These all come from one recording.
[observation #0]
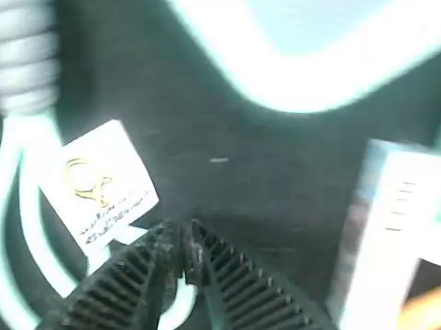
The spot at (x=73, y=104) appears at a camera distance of 4.9 inches.
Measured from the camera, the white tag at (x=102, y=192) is 5.1 inches away.
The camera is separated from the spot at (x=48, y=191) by 5.0 inches.
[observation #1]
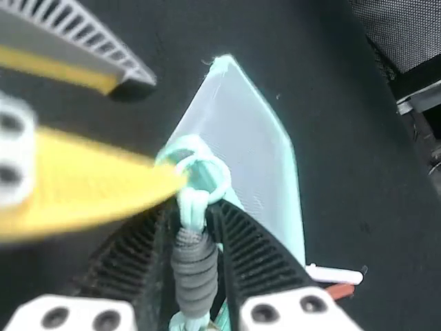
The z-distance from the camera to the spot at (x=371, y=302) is 14.1 inches.
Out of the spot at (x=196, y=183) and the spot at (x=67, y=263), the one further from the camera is the spot at (x=67, y=263).
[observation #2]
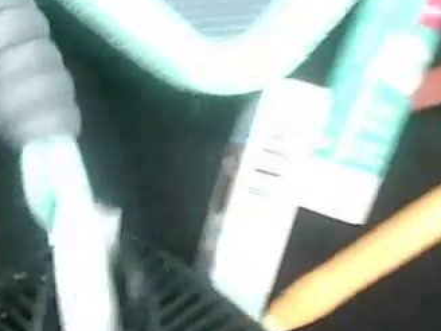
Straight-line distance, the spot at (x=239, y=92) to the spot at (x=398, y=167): 2.2 inches.
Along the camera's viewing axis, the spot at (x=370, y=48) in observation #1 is 18.5 inches out.
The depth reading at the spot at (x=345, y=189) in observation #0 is 5.4 inches.
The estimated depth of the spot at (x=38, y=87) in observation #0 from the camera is 4.6 inches.
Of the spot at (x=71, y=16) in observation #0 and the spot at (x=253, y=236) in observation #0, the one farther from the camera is the spot at (x=253, y=236) in observation #0.
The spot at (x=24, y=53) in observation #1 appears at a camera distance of 3.9 inches.
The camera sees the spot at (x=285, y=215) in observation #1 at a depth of 12.8 inches.
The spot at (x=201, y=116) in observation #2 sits 6.4 inches from the camera.
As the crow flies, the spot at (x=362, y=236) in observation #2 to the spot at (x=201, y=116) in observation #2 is 2.3 inches.
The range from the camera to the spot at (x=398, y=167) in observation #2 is 7.2 inches.
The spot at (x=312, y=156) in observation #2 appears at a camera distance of 6.2 inches.
